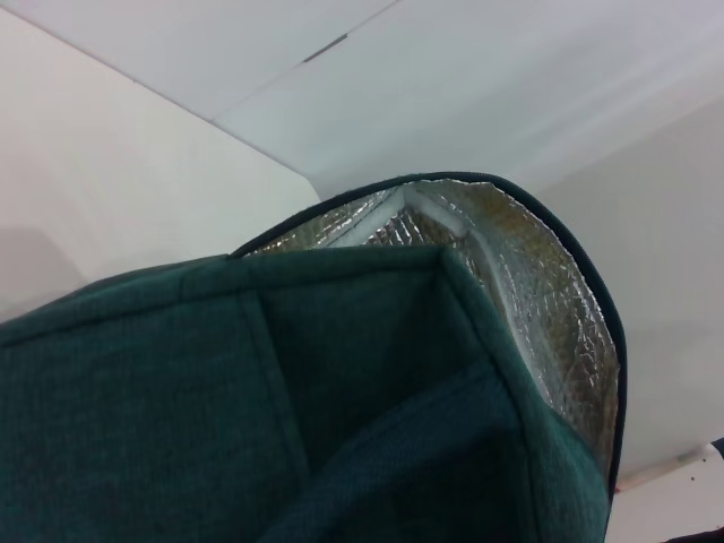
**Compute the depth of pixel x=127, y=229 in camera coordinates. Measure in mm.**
398

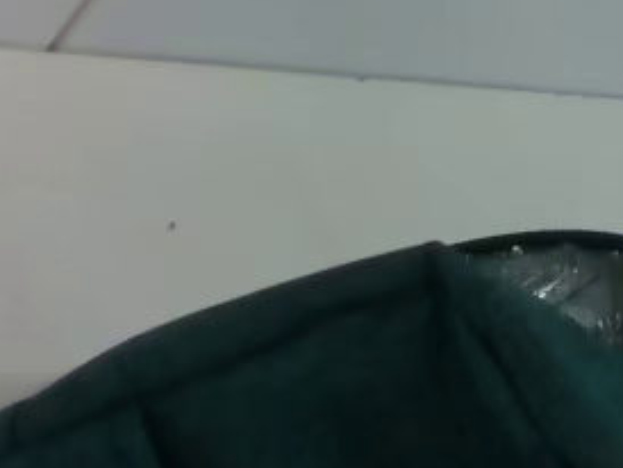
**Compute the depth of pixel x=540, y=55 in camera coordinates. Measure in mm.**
598

